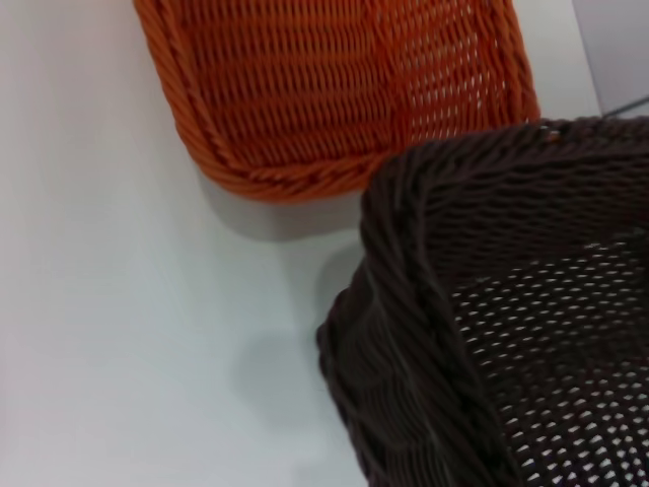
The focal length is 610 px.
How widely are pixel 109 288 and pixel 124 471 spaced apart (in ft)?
0.30

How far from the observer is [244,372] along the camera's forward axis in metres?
0.34

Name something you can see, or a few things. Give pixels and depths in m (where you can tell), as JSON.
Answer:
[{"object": "brown basket", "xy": [507, 334]}, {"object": "orange basket", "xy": [334, 82], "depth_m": 0.388}]

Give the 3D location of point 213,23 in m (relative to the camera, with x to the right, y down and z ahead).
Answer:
(-0.068, -0.128, 0.357)

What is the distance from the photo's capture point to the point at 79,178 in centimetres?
32.1

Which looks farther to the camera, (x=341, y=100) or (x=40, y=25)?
(x=341, y=100)

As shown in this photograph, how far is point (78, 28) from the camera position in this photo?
0.33 m

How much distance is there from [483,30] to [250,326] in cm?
22.3

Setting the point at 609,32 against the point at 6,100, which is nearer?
the point at 6,100

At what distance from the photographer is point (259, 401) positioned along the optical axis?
346 mm

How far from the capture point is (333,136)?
382 mm

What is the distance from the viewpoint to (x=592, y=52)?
491mm

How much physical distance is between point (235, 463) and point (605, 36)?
409 mm

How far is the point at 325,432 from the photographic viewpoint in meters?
0.36

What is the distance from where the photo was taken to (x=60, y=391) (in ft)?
0.99

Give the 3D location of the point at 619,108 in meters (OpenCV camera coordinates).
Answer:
(0.222, -0.106, 0.479)

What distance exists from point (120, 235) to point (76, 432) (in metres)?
0.10

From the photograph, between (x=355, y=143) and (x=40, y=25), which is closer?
(x=40, y=25)
